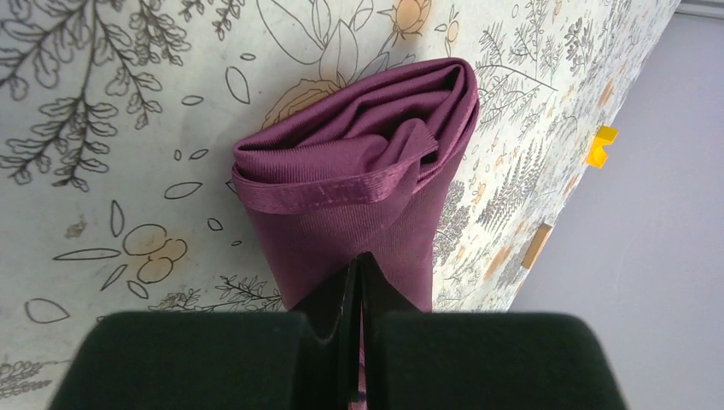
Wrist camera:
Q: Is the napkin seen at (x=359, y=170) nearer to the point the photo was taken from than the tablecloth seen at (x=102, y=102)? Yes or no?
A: no
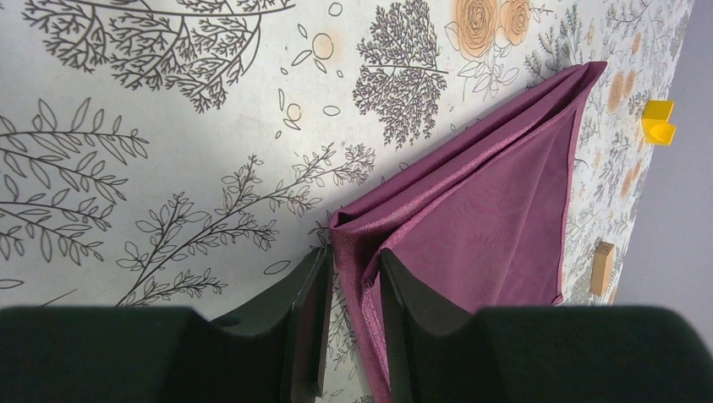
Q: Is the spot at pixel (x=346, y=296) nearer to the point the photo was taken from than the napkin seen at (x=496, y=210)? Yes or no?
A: yes
